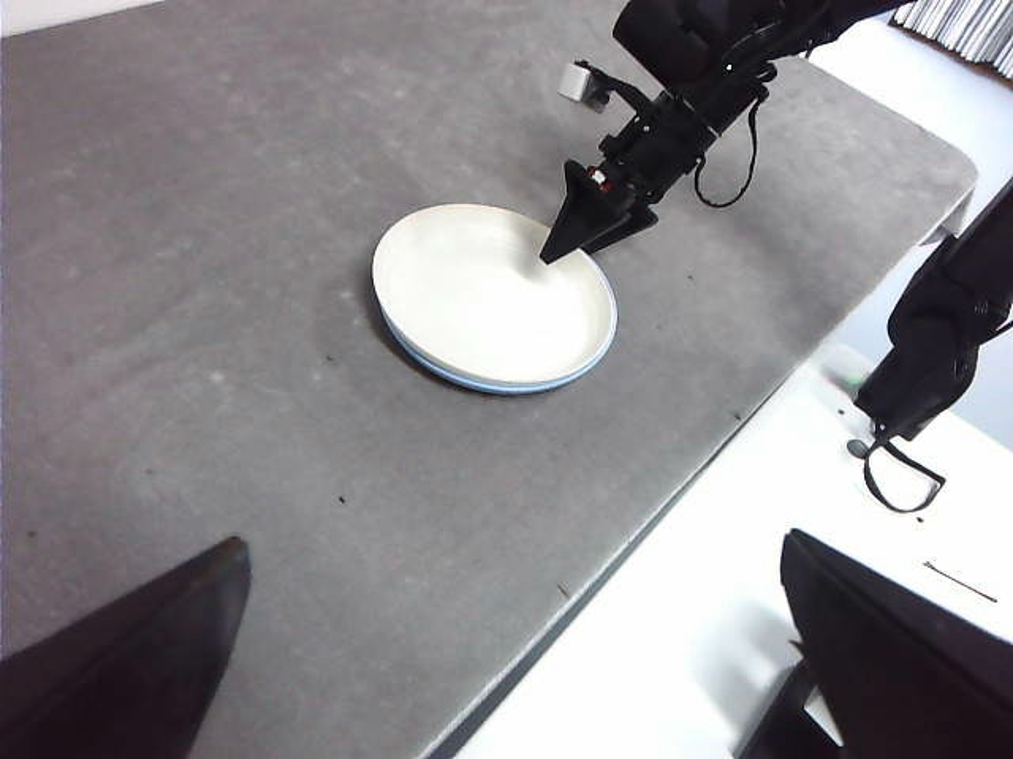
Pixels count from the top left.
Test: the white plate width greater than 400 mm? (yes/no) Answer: no
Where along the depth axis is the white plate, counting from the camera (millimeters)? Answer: Around 591 mm.
